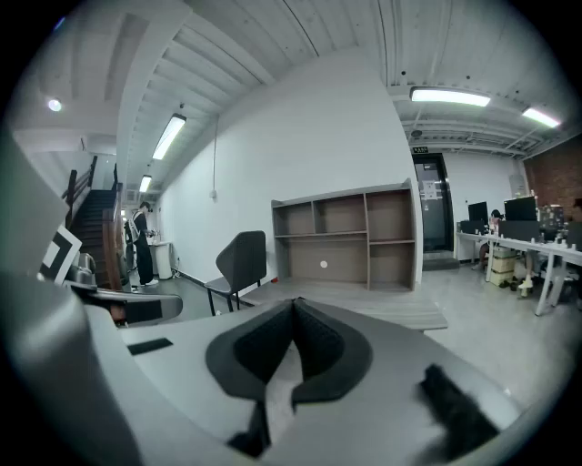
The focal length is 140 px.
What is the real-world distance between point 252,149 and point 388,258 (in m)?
1.516

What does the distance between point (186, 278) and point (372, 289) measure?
10.028ft

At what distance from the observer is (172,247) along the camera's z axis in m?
2.614

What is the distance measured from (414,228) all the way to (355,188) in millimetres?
425

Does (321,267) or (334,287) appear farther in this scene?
(321,267)

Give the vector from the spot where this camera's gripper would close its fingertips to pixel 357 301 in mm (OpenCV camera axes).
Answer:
(326, 289, 497)

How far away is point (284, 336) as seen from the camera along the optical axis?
0.091m

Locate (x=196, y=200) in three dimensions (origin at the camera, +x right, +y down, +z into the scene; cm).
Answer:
(-149.1, -49.8, 183.4)

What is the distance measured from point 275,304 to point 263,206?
1.169m

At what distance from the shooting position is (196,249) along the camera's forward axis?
189.4cm

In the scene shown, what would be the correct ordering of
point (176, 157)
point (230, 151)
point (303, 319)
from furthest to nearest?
point (176, 157), point (230, 151), point (303, 319)

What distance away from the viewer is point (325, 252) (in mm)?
947

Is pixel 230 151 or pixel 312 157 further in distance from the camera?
pixel 230 151

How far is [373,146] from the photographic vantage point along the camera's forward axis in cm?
74.6

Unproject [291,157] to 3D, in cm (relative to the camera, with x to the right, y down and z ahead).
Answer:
(-1.7, -62.2, 103.8)

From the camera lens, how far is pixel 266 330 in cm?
7.3

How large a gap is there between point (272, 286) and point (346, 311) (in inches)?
35.30

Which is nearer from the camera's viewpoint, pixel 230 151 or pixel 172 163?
pixel 230 151

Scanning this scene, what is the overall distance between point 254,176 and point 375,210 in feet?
3.545

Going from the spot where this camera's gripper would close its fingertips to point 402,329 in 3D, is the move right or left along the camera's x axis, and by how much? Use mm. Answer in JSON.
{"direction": "right", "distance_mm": 64}

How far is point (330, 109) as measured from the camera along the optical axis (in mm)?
849

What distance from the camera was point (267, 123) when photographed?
114.1cm

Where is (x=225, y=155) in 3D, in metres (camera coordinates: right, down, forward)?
(-0.829, -0.955, 1.454)

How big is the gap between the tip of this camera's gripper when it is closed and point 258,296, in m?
0.751

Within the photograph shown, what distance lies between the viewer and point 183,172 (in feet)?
7.059

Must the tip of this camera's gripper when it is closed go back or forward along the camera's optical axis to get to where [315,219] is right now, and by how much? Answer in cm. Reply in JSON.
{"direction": "forward", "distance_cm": 73.6}

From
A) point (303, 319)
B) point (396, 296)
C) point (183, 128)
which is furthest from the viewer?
point (183, 128)
